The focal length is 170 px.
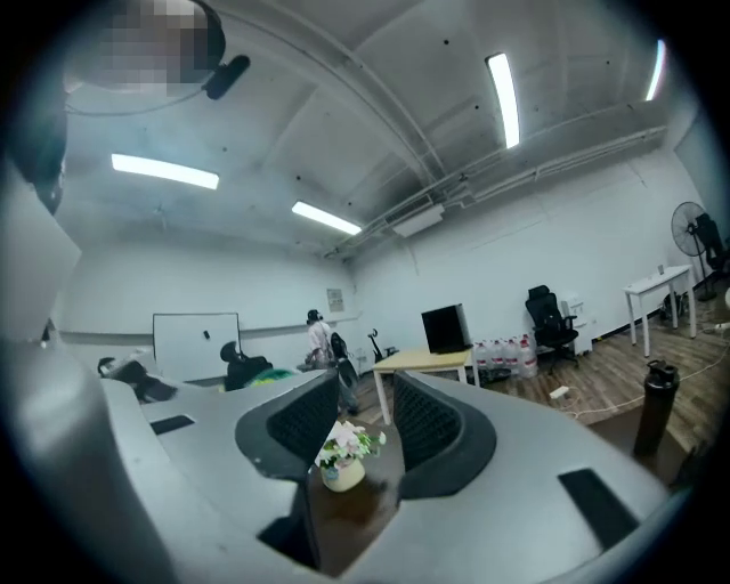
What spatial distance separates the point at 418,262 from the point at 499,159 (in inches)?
94.40

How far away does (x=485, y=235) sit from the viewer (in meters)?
2.56

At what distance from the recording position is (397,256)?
3752 millimetres

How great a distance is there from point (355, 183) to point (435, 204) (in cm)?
136.7

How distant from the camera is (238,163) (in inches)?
65.75

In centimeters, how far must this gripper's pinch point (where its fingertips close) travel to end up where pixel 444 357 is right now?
171.7

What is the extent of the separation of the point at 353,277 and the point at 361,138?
10.605ft

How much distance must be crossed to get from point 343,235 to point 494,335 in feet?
11.80

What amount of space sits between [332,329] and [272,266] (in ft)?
5.98

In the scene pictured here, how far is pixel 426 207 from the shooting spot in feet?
8.66

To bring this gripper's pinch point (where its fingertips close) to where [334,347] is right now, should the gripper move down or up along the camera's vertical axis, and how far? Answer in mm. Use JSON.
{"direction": "down", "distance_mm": 784}

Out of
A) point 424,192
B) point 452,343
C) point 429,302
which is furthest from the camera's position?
point 429,302

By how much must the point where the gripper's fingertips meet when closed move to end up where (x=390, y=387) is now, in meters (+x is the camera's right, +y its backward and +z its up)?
(0.466, -2.687, -1.684)

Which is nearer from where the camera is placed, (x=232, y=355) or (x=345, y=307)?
(x=232, y=355)

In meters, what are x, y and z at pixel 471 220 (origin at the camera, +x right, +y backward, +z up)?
(1.930, -2.712, 1.232)

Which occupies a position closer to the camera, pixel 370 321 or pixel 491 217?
pixel 491 217

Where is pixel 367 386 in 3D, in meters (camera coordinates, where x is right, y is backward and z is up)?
(0.065, -3.208, -1.956)

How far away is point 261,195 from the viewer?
7.507 ft

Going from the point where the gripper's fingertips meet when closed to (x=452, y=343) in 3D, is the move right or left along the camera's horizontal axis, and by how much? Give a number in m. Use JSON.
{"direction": "right", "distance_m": 0.884}

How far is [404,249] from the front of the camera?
3645mm

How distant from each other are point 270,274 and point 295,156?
2051 millimetres

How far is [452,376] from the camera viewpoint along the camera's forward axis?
8.427 ft

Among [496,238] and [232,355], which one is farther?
[496,238]

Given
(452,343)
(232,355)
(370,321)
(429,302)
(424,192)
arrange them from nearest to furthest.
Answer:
(232,355)
(452,343)
(424,192)
(429,302)
(370,321)

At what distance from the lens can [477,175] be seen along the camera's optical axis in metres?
2.33

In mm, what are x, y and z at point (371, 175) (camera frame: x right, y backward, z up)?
(107, -2496, 1839)

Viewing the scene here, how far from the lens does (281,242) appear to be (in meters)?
3.27
